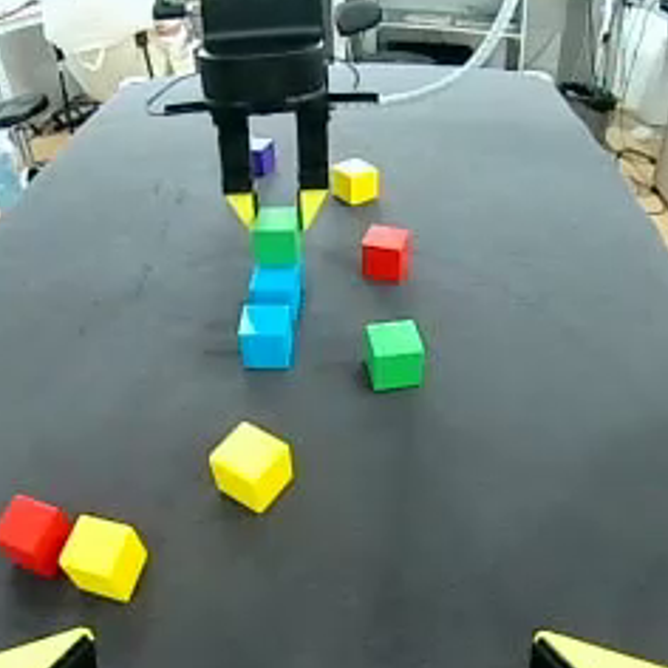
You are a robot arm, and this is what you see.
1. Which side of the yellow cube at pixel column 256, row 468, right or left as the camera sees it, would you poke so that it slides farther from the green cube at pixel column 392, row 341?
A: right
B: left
A: right
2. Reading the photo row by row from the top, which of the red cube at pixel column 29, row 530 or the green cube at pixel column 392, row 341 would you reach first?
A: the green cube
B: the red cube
A: the green cube
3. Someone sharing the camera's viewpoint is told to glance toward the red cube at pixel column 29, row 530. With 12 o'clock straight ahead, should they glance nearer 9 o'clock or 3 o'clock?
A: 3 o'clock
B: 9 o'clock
B: 9 o'clock
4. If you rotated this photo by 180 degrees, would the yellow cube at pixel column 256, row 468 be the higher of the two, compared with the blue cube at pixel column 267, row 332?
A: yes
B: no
A: yes
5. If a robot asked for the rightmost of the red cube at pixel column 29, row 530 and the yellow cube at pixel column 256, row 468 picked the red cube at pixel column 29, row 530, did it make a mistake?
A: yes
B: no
A: yes
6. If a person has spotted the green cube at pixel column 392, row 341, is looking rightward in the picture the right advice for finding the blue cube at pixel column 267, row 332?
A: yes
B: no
B: no
